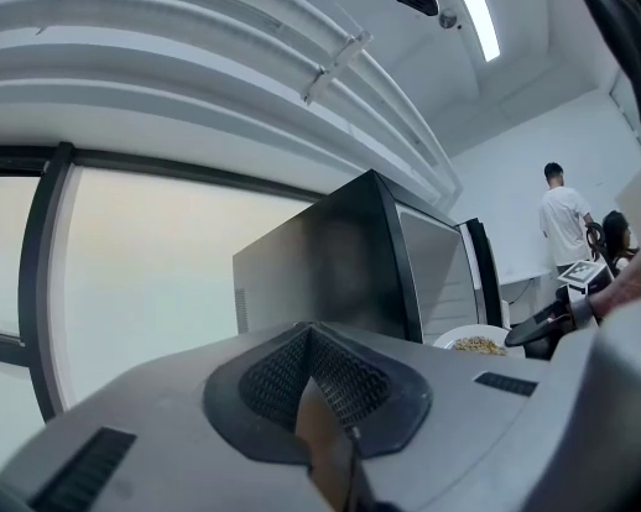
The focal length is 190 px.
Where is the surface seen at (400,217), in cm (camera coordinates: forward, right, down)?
(15.4, 7.0, -3.3)

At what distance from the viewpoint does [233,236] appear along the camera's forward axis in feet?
2.902

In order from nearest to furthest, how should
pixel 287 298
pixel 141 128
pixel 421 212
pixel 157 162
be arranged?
pixel 421 212 < pixel 287 298 < pixel 141 128 < pixel 157 162

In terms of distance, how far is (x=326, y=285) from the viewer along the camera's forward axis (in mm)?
163

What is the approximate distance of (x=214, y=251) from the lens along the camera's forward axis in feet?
2.652

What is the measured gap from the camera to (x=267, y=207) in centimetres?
106.4

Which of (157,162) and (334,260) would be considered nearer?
(334,260)

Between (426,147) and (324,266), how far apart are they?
1.650 metres

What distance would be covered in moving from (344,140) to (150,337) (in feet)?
4.900

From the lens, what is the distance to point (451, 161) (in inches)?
92.16

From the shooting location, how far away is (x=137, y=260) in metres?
0.576

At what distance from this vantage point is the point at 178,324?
2.115ft

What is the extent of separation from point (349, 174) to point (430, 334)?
1.041m

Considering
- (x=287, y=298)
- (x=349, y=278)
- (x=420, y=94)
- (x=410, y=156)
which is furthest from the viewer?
(x=420, y=94)

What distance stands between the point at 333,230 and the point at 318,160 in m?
0.986

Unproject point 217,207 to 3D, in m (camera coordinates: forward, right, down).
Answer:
(0.854, -0.531, -0.244)

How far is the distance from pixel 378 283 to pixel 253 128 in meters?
0.924

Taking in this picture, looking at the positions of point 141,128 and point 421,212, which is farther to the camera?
point 141,128

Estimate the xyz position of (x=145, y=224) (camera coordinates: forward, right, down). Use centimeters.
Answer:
(61.2, -76.2, -11.7)

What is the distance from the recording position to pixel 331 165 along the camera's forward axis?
3.465 ft

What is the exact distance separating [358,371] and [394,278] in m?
0.063

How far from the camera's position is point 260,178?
101.8 centimetres
